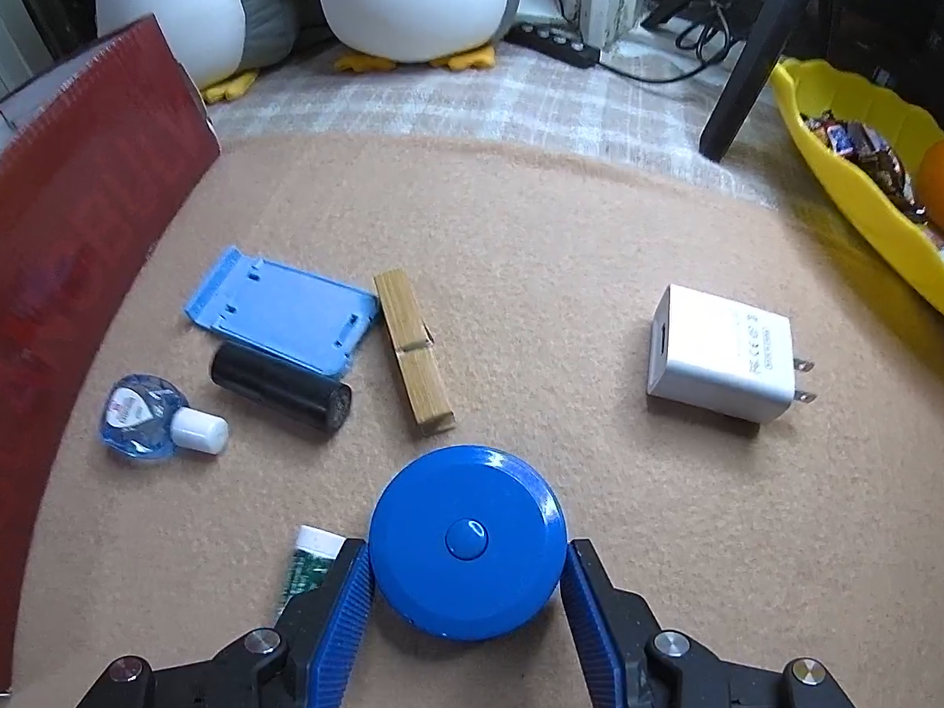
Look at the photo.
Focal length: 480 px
<question>Compare the depth of the yellow fruit tray @ <805, 86> and the round blue tape measure @ <469, 530>; which is closer to the camera?</question>
<answer>the round blue tape measure</answer>
<question>The round blue tape measure @ <469, 530> — how wide is it in reality in mm?</question>
<answer>roughly 52 millimetres</answer>
